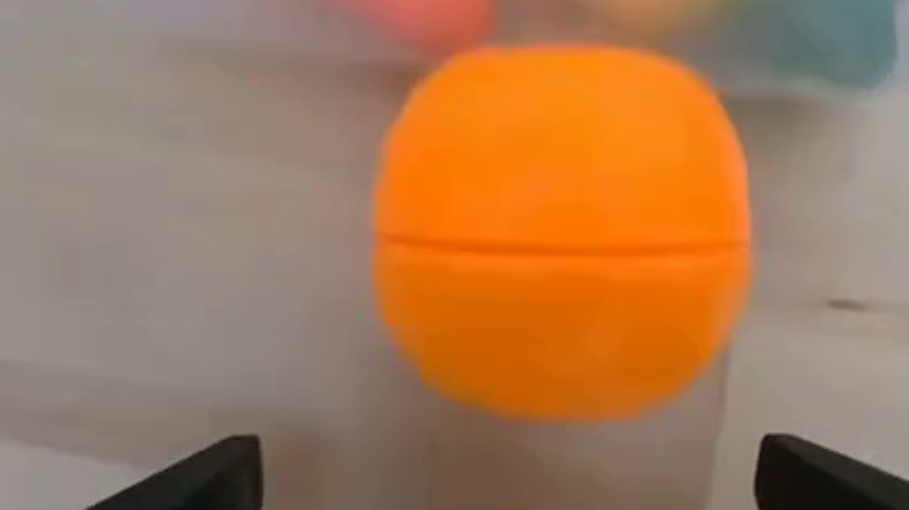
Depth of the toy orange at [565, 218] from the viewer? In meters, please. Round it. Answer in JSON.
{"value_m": 0.09}
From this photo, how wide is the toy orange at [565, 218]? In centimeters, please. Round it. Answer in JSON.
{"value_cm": 5}
